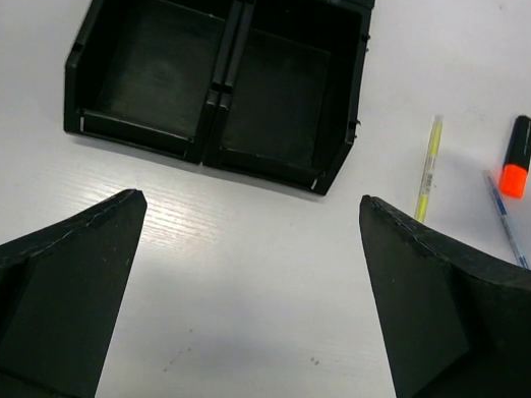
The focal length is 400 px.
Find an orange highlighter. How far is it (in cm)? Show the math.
Location: (520, 149)
Endpoints: (507, 153), (530, 159)
Span in the image = √((530 − 507)² + (159 − 153)²) = 24 px
Real span ≈ 2.7 cm
Distance = focal length × real span / span in the image = 400 × 2.7 / 24 = 45.0 cm
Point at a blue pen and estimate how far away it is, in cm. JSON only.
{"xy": [494, 193], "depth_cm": 45.3}
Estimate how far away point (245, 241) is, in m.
0.38
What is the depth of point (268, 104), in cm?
41.7
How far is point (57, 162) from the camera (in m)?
0.36
